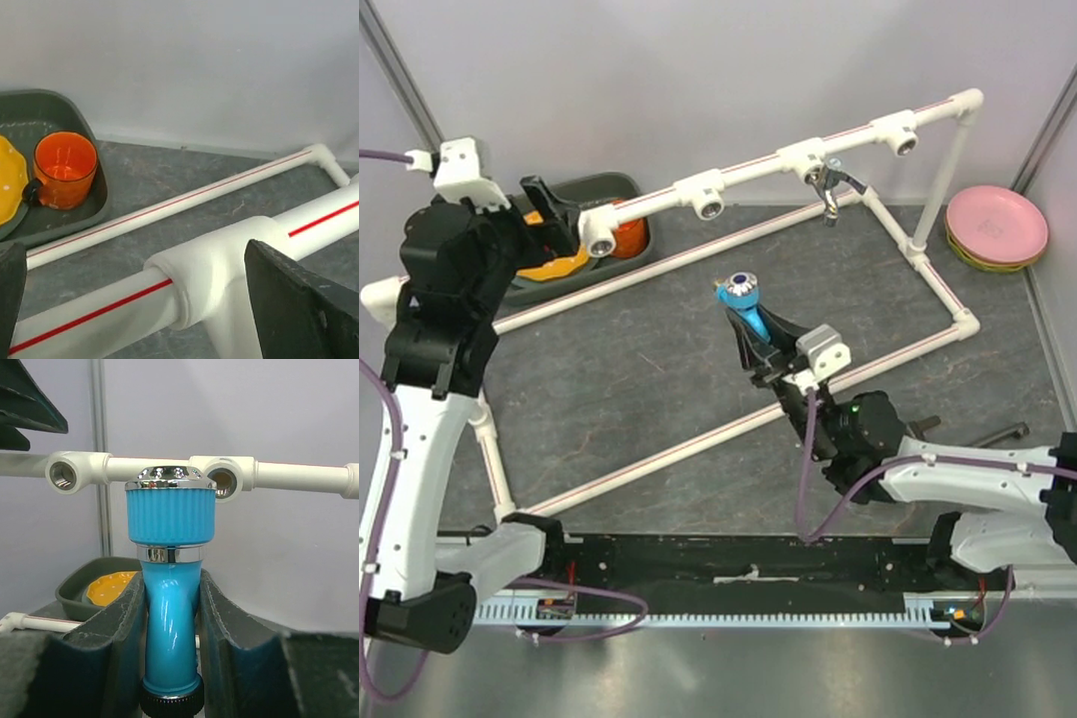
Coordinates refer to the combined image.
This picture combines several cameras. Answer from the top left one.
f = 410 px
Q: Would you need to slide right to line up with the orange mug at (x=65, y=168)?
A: no
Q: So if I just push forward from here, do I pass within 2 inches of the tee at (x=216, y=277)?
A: yes
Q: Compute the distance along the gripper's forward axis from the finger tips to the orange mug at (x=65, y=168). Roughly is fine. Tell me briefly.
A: Approximately 12 inches.
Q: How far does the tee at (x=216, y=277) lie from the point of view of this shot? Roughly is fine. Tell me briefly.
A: 7 inches.
